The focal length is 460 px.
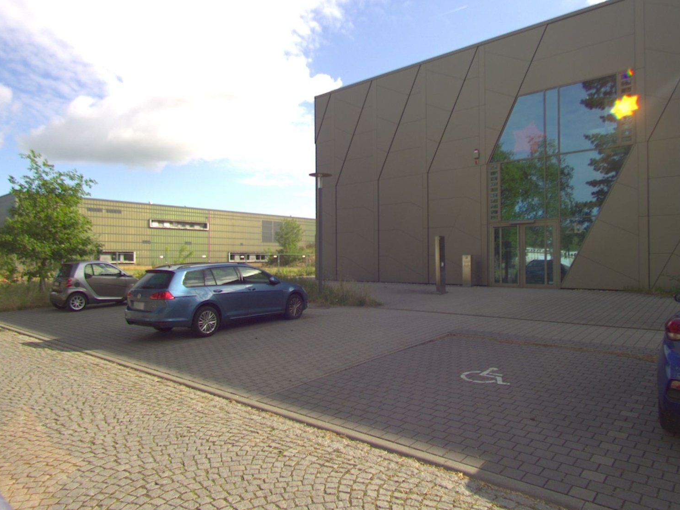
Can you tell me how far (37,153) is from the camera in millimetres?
17228

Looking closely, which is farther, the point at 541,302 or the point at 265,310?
the point at 541,302

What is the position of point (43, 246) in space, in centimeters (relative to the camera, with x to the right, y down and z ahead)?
(-1074, -29, 1657)

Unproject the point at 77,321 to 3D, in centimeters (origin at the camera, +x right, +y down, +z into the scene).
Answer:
(-700, 172, 1221)

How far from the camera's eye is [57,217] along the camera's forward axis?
16.3m

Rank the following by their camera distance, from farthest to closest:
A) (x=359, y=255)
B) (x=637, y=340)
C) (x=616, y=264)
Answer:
1. (x=359, y=255)
2. (x=616, y=264)
3. (x=637, y=340)

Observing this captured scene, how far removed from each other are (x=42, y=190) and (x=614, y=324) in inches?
746

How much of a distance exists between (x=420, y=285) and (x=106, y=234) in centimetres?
6176

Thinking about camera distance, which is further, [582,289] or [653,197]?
[582,289]

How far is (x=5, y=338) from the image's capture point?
9.53 meters

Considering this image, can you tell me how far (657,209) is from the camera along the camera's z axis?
49.4ft

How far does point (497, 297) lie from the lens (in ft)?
48.2

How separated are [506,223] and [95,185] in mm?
16244

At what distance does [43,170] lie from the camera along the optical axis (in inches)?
662

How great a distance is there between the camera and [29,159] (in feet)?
56.1

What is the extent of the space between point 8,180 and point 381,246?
15.3 m

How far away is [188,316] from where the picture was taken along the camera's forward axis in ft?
29.4

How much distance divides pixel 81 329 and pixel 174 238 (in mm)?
69577

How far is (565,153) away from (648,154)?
2.56 meters

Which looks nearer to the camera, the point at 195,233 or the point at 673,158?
the point at 673,158

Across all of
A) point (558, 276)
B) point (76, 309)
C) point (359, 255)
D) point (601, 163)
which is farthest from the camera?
point (601, 163)

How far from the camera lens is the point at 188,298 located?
9040 mm

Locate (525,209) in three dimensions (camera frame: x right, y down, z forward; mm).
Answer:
(17922, -4288, 44255)
